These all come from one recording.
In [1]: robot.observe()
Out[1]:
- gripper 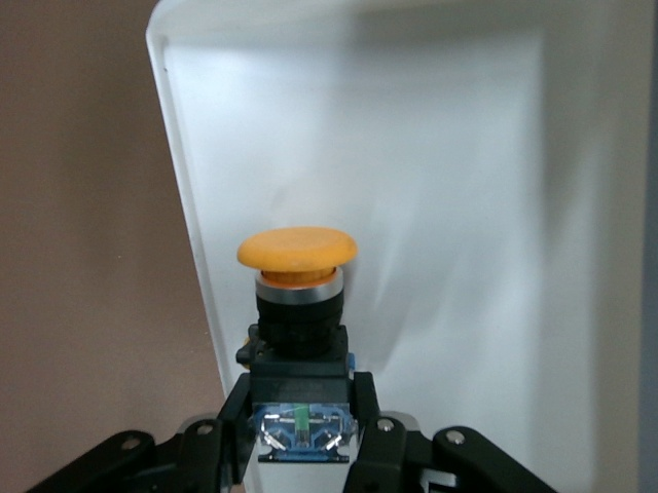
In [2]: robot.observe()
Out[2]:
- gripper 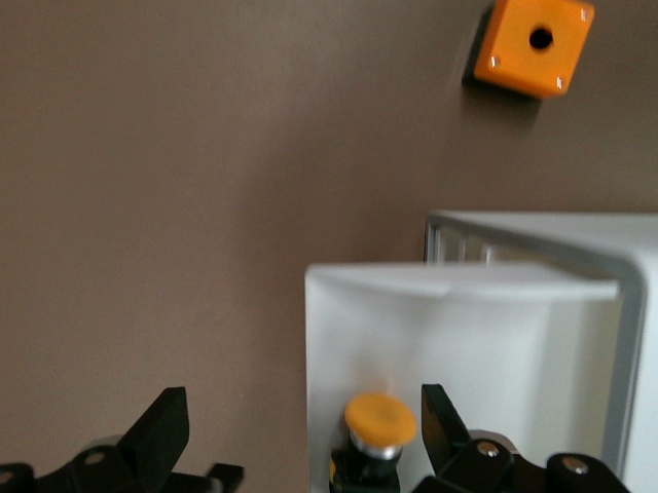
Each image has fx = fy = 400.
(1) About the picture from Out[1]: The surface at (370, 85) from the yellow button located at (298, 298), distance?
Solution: Just about 11.4 centimetres.
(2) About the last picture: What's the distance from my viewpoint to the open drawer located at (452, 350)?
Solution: It's roughly 22.3 centimetres from the lens.
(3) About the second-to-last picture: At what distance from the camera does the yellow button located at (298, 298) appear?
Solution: About 13.7 centimetres.
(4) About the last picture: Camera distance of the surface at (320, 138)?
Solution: That's 41.4 centimetres.
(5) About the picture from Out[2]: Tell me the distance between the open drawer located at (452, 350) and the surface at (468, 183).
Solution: The distance is about 25.8 centimetres.
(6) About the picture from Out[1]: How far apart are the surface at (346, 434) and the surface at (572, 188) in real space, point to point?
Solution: They're about 16.7 centimetres apart.
